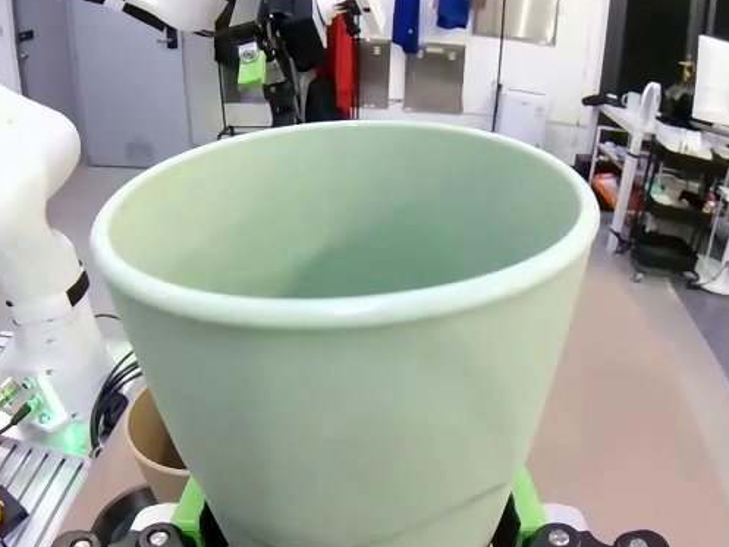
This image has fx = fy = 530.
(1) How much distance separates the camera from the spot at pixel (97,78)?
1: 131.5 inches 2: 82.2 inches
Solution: 1: 131.5 inches
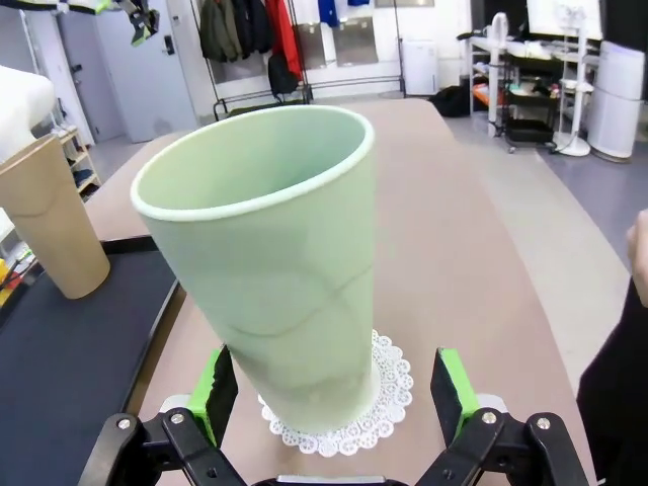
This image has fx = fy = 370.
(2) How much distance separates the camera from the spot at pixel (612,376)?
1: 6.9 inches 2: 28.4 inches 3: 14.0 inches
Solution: 3: 14.0 inches
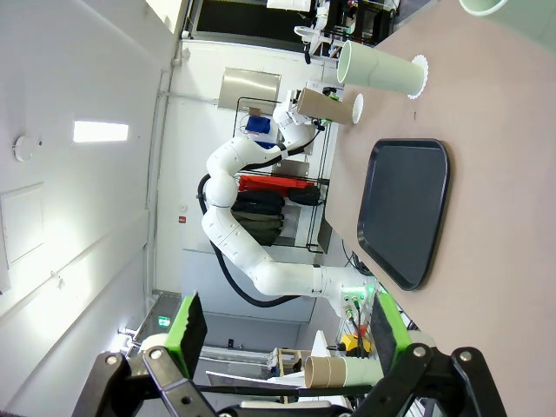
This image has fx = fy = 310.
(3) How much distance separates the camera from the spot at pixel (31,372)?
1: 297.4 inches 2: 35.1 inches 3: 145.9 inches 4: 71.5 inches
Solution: 4: 71.5 inches
